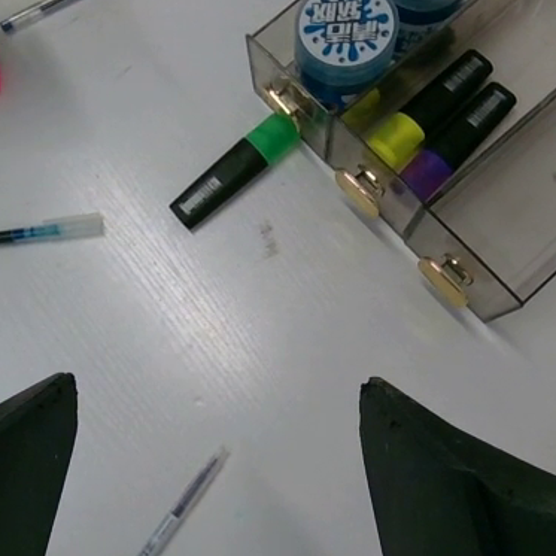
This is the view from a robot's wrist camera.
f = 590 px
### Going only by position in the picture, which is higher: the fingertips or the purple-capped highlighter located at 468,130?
The purple-capped highlighter located at 468,130 is higher in the picture.

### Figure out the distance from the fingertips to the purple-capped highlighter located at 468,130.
It measures 329 mm.

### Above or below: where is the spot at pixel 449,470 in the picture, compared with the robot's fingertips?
The spot at pixel 449,470 appears below the robot's fingertips in the picture.

